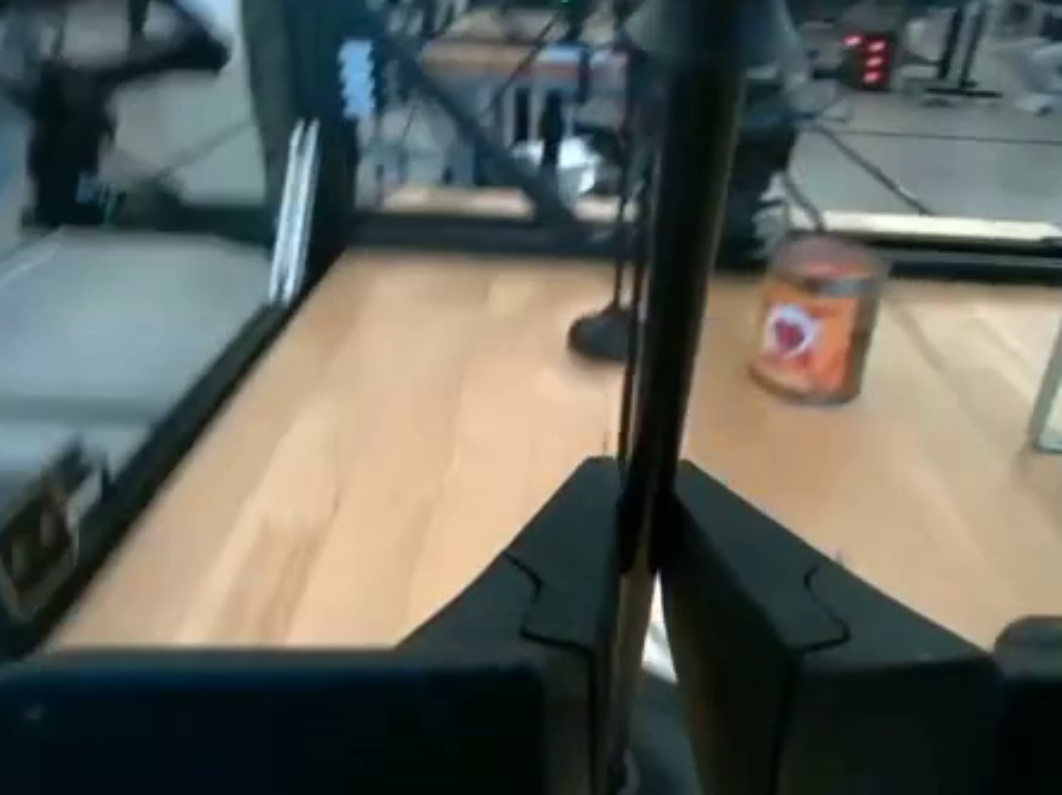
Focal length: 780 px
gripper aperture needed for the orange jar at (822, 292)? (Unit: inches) About 2.7 inches across.
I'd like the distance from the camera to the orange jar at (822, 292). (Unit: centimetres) Looks like 47.4 centimetres.
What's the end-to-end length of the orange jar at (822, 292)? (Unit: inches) My estimate is 4.4 inches.
